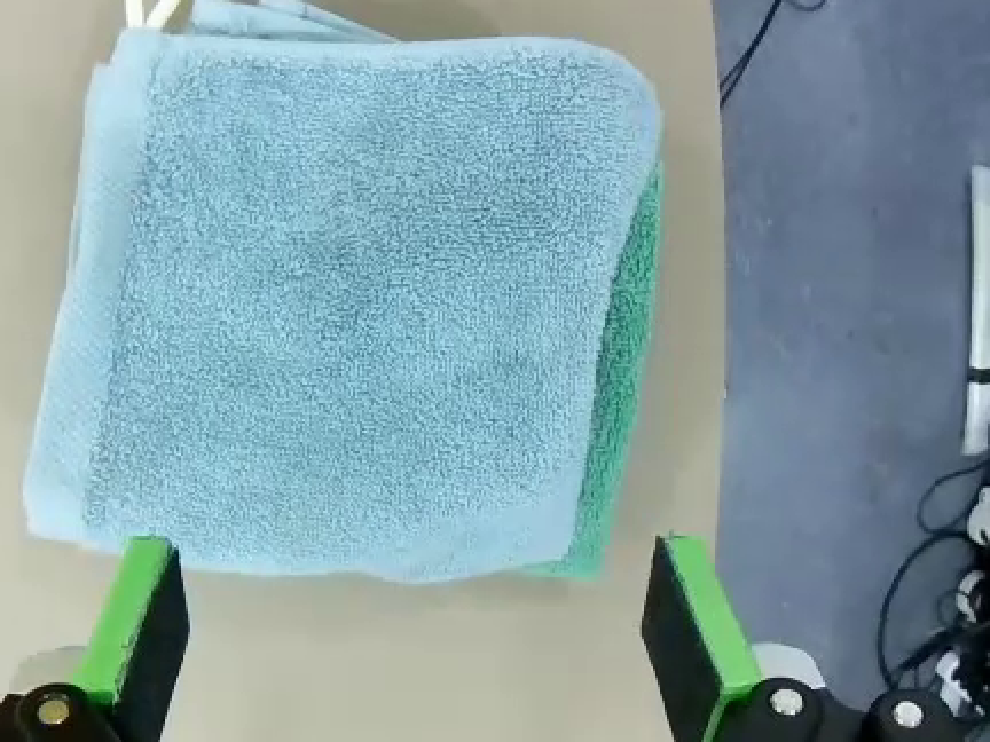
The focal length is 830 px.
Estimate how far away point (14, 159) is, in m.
0.297
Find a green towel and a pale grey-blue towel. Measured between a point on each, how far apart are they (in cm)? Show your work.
Green towel: pixel (626, 351), depth ≈ 27.8 cm
Pale grey-blue towel: pixel (351, 314), depth ≈ 25.5 cm
Gap across the image ≈ 9.4 cm
Depth gap = 27.8 - 25.5 = 2.3 cm
Distance = sqrt(gap across the image^2 + depth gap^2) = sqrt(9.4^2 + 2.3^2) = 9.7 cm
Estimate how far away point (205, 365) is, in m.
0.252
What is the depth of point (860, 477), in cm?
124.1
